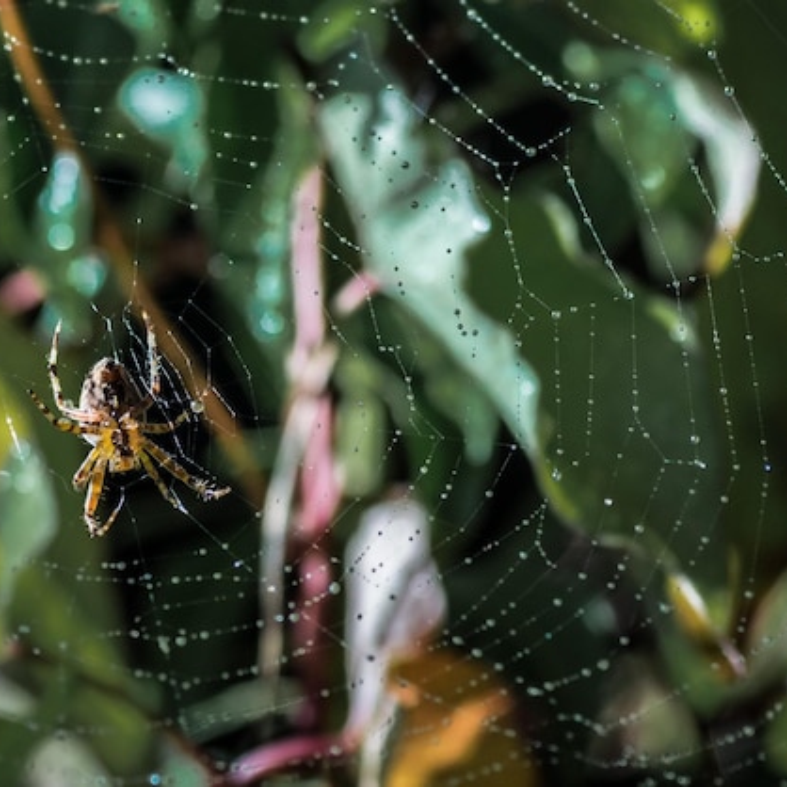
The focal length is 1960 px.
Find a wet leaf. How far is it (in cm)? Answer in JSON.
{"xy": [426, 241], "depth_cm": 18.5}
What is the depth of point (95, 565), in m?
0.203
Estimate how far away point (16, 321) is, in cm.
19.9
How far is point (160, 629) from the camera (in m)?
0.203
